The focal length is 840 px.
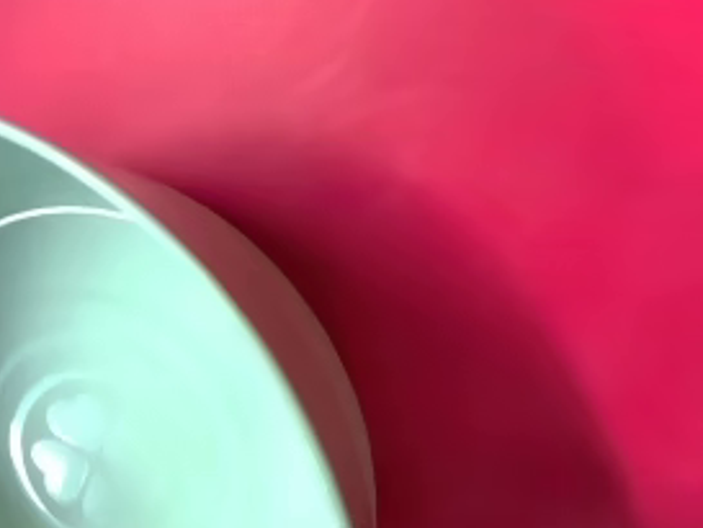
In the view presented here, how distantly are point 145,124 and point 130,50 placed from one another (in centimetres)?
1.2

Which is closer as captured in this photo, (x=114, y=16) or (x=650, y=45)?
(x=650, y=45)

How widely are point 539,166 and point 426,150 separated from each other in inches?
0.62

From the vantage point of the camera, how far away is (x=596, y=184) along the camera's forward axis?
0.111 meters

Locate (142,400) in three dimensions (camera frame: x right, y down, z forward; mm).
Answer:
(-33, 22, 132)

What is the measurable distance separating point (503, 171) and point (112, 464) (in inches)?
3.07

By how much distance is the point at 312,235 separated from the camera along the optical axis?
12.5cm

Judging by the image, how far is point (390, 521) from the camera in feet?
0.421

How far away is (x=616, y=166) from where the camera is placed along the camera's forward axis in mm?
110

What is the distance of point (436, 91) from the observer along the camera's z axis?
0.379ft

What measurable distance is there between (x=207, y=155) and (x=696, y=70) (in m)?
0.070

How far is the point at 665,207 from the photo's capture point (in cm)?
10.9

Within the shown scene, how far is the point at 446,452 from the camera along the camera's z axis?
0.406 feet

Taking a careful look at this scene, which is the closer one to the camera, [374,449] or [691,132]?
[691,132]

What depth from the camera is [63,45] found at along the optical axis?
133 millimetres

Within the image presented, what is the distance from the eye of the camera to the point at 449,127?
0.116 metres

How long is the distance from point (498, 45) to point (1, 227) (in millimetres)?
79

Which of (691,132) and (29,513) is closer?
(691,132)

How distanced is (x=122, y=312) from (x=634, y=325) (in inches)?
2.98

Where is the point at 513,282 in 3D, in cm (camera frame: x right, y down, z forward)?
(2.3, 0.3, 11.6)

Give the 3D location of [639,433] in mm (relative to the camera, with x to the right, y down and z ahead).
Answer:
(40, 24, 114)
